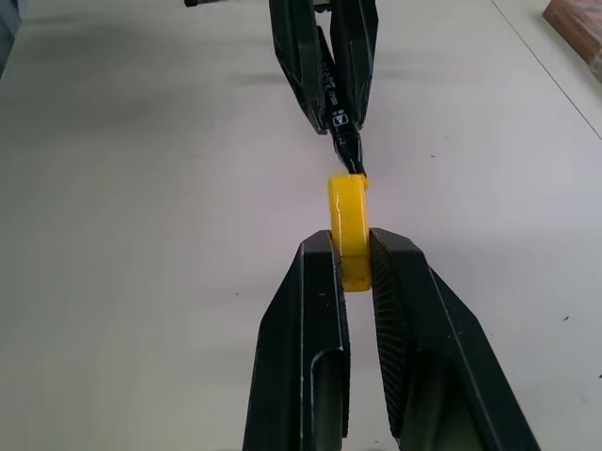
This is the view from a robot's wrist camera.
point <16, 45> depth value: 0.242 metres
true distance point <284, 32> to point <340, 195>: 0.071 metres
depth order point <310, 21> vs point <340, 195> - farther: point <310, 21>
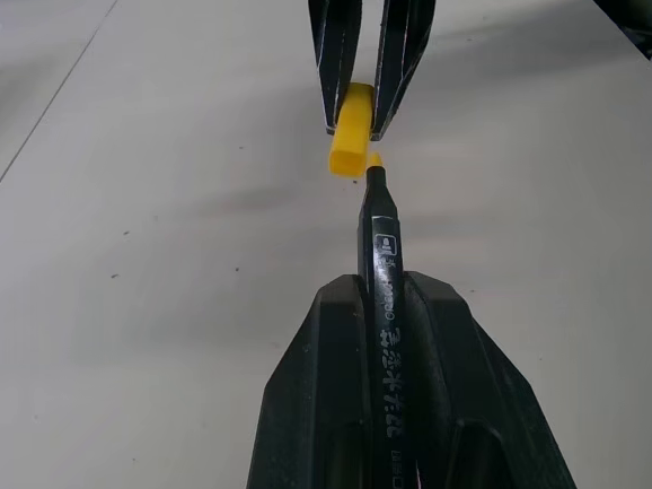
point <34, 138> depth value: 0.297 metres
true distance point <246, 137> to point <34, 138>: 0.155 metres
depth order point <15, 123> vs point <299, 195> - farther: point <15, 123>
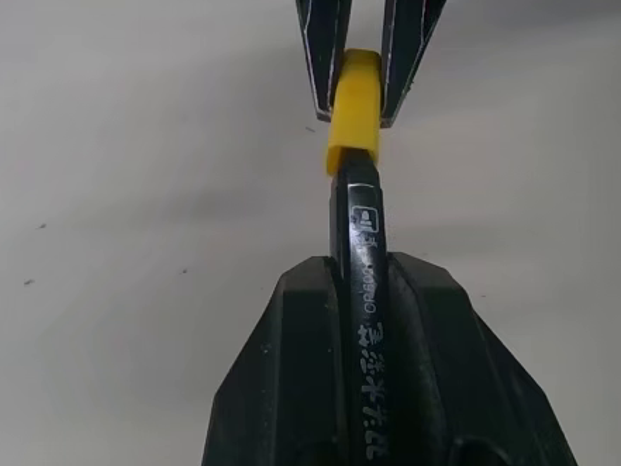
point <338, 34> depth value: 0.123 metres
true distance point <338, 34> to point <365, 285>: 0.064 metres
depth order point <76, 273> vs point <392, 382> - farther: point <76, 273>
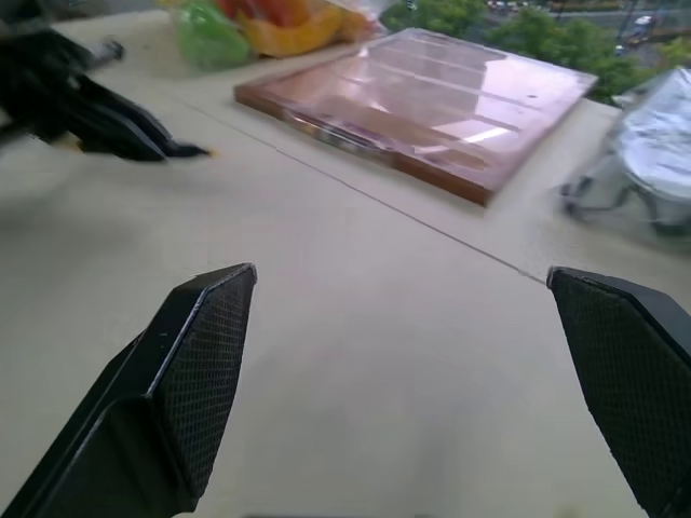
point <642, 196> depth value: 0.287 metres
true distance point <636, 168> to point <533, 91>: 0.268 metres
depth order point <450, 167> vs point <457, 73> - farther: point <457, 73>
